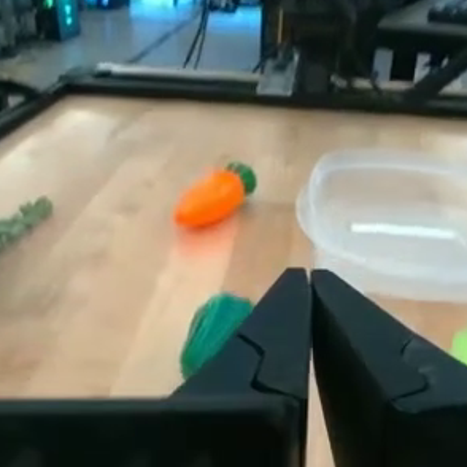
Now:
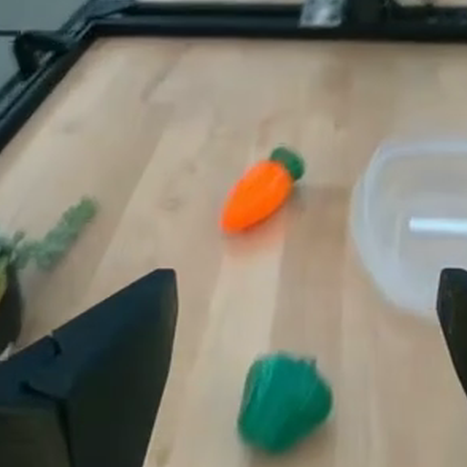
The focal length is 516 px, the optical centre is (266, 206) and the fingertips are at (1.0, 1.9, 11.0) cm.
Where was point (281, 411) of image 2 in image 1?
[224, 335]
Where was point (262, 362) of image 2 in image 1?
[208, 303]
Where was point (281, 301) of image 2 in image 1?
[230, 282]
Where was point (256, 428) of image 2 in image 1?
[200, 352]
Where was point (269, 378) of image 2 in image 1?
[215, 310]
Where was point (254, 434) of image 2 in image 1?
[197, 360]
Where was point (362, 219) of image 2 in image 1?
[309, 212]
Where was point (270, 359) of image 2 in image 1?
[216, 298]
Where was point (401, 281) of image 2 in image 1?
[346, 264]
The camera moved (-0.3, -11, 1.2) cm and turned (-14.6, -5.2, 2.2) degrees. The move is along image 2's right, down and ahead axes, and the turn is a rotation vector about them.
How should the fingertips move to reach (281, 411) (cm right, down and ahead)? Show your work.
Same point in image 1: (224, 335)
Lens distortion: small
Without the rotation = (224, 335) rotated by (14.6, 5.2, -2.2) degrees = (274, 201)
Shift in y = 201 − 411 = -210 px
Pixels from centre = 201 − 206 = -5 px
Depth = (focal length × move down − pixels from centre × move ahead) ÷ shift = (516 × (-11) − (-5) × 1.2) ÷ (-210) = (-5676 − (-6)) ÷ (-210) = -5670 ÷ (-210) = 27.0 cm
Right of the camera = (x − centre x) × depth ÷ focal length = (281 − 266) × 27.0 ÷ 516 = 0.8 cm
Down from the camera = (y − centre y) × depth ÷ focal length = (411 − 206) × 27.0 ÷ 516 = 10.7 cm
From the fingertips = (right, down, depth) − fingertips = (0.8, 10.7, 27.0) − (1.0, 1.9, 11.0) = (-0.2, 8.8, 16.0) cm
Between the fingers? no
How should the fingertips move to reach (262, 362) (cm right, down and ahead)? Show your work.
Same point in image 1: (208, 303)
Lens distortion: small
Without the rotation = (208, 303) rotated by (14.6, 5.2, -2.2) degrees = (257, 171)
Shift in y = 171 − 362 = -191 px
Pixels from centre = 171 − 206 = -35 px
Depth = (focal length × move down − pixels from centre × move ahead) ÷ shift = (516 × (-11) − (-35) × 1.2) ÷ (-191) = (-5676 − (-42)) ÷ (-191) = -5634 ÷ (-191) = 29.5 cm
Right of the camera = (x − centre x) × depth ÷ focal length = (262 − 266) × 29.5 ÷ 516 = -0.2 cm
Down from the camera = (y − centre y) × depth ÷ focal length = (362 − 206) × 29.5 ÷ 516 = 8.9 cm
From the fingertips = (right, down, depth) − fingertips = (-0.2, 8.9, 29.5) − (1.0, 1.9, 11.0) = (-1.2, 7.0, 18.5) cm
Between the fingers? no
